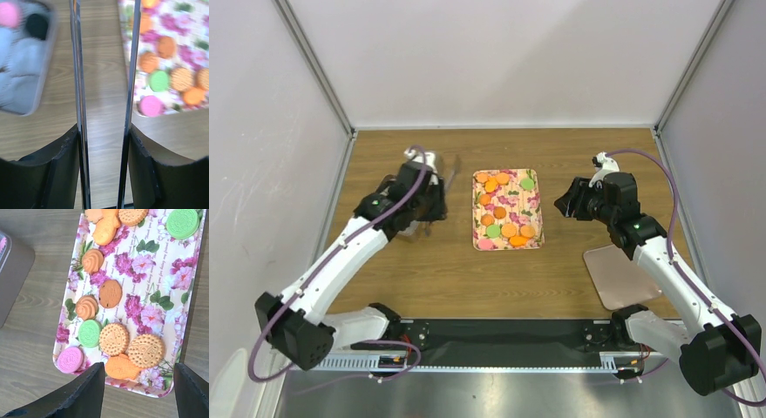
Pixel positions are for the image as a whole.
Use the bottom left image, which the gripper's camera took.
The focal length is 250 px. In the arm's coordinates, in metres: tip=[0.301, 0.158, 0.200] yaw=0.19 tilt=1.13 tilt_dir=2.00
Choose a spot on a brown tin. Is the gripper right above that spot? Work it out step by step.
Brown tin: at (9, 282)
Going straight down, the gripper lands at: (205, 379)
Gap right in the picture ≈ -0.356 m
Gap up in the picture ≈ 0.191 m
Picture right, in the arm's axes = (cos(yaw), sin(yaw)) = (cos(0.19), sin(0.19)) = (0.982, 0.189)
Picture up, in the arm's axes = (-sin(yaw), cos(yaw)) = (-0.189, 0.982)
Move = gap right · picture right + gap up · picture up = -0.356 · (0.982, 0.189) + 0.191 · (-0.189, 0.982) = (-0.386, 0.120) m
Target = tip + move = (0.301, 0.158) + (-0.386, 0.120) = (-0.085, 0.278) m
Length of the move = √((-0.386)² + 0.120²) = 0.404 m
Lined up (within 0.02 m)? 0.404 ≥ 0.02, so no
